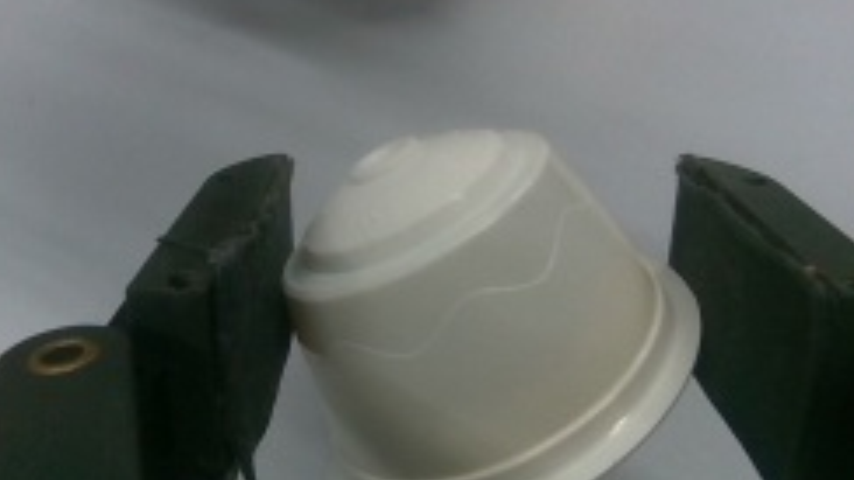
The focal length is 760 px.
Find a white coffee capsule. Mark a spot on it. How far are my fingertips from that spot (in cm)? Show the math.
Where the fingertips would meet: at (471, 201), depth ≈ 11.2 cm
White coffee capsule: at (484, 324), depth ≈ 8.0 cm
Forward = object depth - fingertip depth = 8.0 - 11.2 = -3.2 cm
Right of the fingertips ≈ -0.1 cm
Down from the fingertips ≈ 1.1 cm
Distance = √(forward² + right² + down²) = √((-3.2)² + (-0.1)² + 1.1²) = 3.4 cm
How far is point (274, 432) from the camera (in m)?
0.148
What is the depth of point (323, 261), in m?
0.087
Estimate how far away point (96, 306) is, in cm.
16.1
